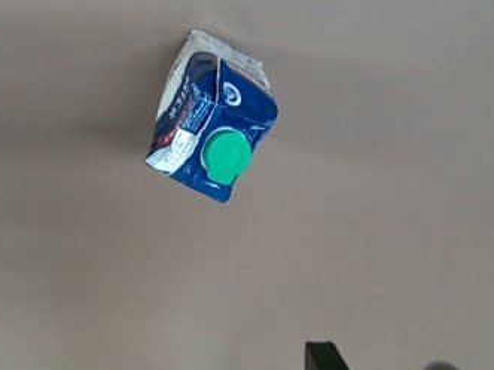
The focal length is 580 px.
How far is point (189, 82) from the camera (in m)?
0.42
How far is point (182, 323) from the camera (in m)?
0.66
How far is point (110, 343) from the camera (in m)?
0.68
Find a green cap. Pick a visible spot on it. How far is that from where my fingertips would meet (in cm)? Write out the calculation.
Where the fingertips would meet: at (135, 352), depth ≈ 16.4 cm
Green cap: at (226, 152), depth ≈ 37.7 cm
Forward = object depth - fingertip depth = 37.7 - 16.4 = 21.3 cm
Right of the fingertips ≈ 4.6 cm
Down from the fingertips ≈ -5.4 cm
Distance = sqrt(forward^2 + right^2 + down^2) = sqrt(21.3^2 + 4.6^2 + (-5.4)^2) = 22.5 cm
